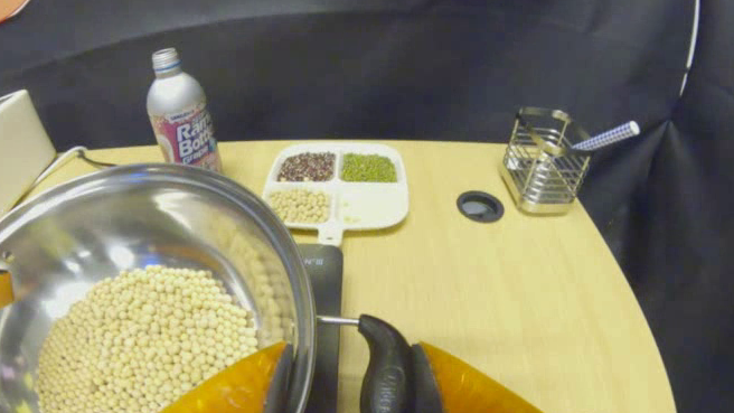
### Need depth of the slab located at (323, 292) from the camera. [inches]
9.4 inches.

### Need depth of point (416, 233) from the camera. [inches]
13.4 inches.

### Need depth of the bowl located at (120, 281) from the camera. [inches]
8.2 inches.

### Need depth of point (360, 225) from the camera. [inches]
13.3 inches.

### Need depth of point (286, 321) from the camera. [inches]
6.3 inches.

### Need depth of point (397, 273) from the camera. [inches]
11.8 inches.

